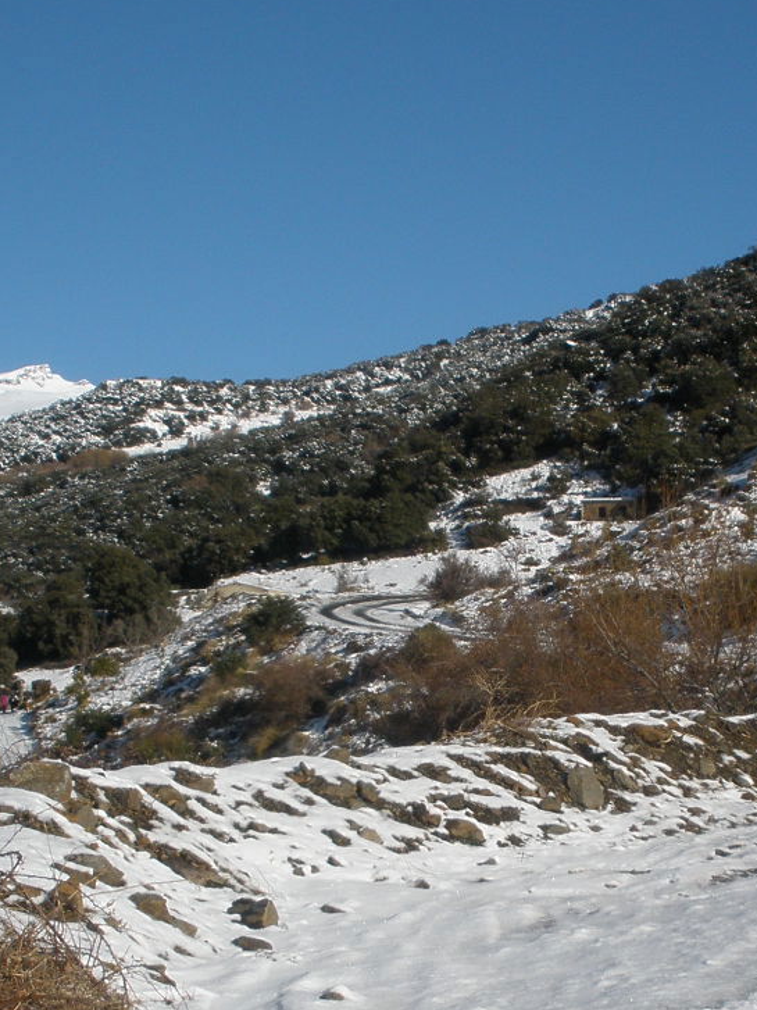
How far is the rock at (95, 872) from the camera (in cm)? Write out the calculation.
Opposite edges: (75, 852), (123, 885)
Actual span ≈ 32.6 cm
Apparent span = sqrt((123 - 75)^2 + (885 - 852)^2) = 58 px
Focal length ≈ 1310 px
Distance = focal length * actual span / apparent span = 1310 * 32.6 / 58 = 736.3 cm
